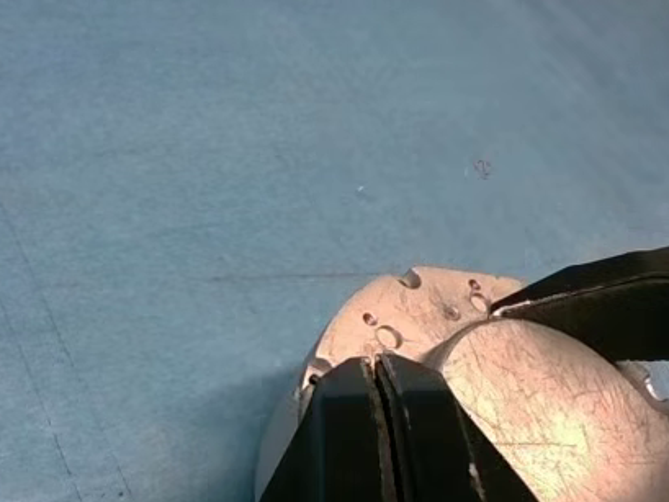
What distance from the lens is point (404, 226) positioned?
0.206 meters

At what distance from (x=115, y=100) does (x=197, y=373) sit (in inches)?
3.50

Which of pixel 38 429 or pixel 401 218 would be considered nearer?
pixel 38 429

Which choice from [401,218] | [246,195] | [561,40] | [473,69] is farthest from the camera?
[561,40]

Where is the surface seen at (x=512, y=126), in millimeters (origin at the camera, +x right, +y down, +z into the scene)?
(77, -53, 281)

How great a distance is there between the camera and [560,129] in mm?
299

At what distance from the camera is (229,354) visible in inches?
5.84

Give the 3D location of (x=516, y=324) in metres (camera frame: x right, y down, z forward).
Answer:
(0.035, 0.014, 0.124)

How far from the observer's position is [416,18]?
305mm

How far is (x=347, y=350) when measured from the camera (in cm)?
11.4

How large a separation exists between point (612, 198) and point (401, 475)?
24.5 cm

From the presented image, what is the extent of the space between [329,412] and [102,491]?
63 millimetres

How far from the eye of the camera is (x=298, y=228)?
0.184m

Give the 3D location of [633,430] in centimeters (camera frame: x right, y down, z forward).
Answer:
(5.5, 3.3, 11.6)

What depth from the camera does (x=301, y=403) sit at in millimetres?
106

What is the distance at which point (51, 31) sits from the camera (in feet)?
0.629

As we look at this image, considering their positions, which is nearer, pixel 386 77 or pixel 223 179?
pixel 223 179

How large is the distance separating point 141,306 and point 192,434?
1.29 inches

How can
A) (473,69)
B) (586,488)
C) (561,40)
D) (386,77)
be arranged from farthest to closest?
(561,40), (473,69), (386,77), (586,488)

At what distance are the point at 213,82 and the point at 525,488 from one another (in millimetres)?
173

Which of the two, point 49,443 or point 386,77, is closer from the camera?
point 49,443

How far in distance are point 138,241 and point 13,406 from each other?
0.051 meters

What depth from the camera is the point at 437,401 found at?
0.079 metres
